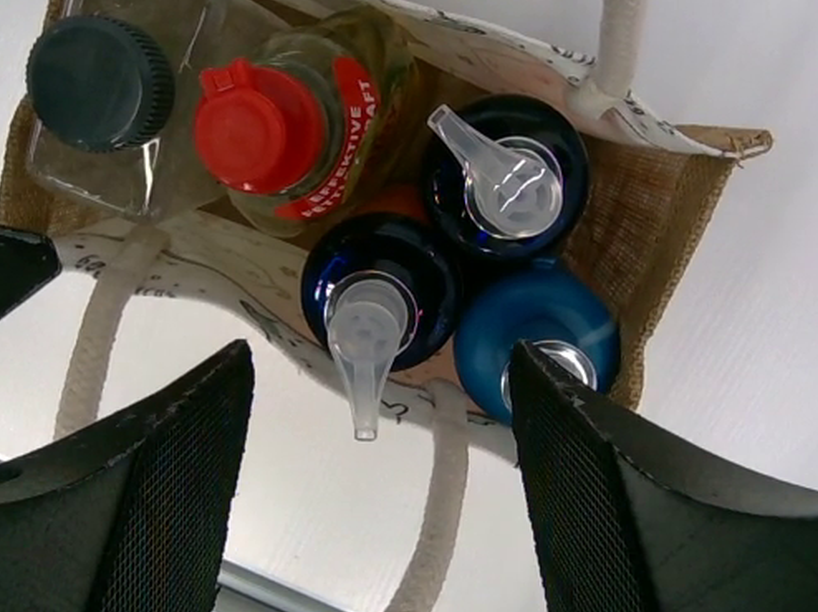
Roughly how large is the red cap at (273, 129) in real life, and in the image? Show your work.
Physical size ≈ 3.2 cm
Edges: (196, 120), (325, 136)
Size in the image = √((325 − 196)² + (136 − 120)²) = 130 px
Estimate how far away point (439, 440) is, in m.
0.197
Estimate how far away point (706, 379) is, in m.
0.361
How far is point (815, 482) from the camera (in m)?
0.371
